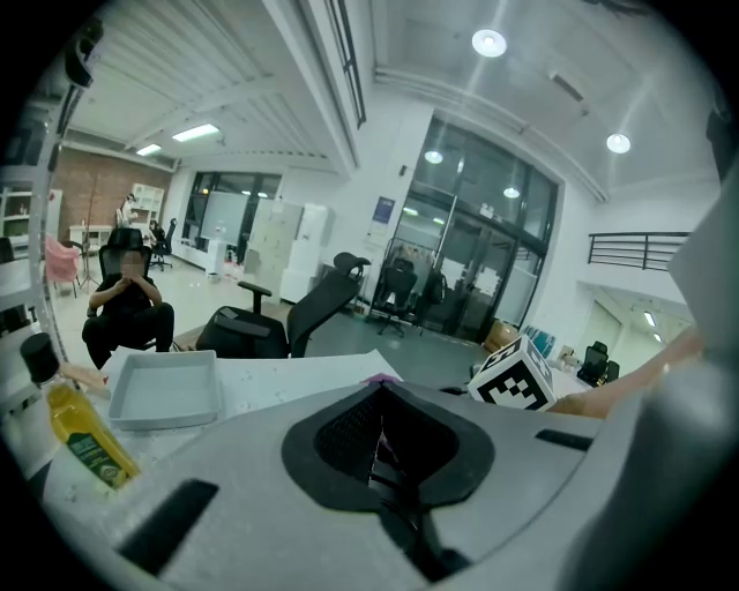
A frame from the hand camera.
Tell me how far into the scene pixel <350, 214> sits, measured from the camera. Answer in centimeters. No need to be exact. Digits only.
289
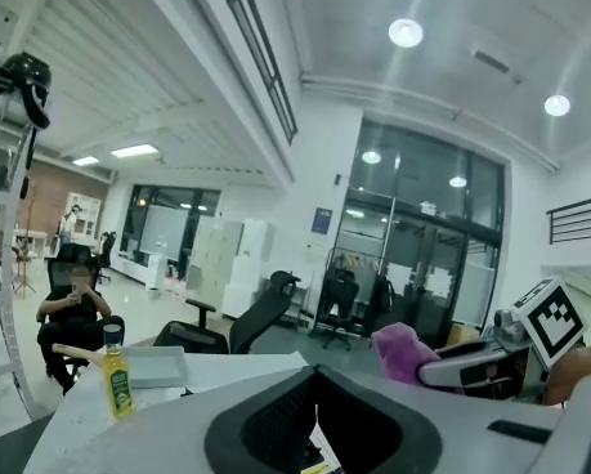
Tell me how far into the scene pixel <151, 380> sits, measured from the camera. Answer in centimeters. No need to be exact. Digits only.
34
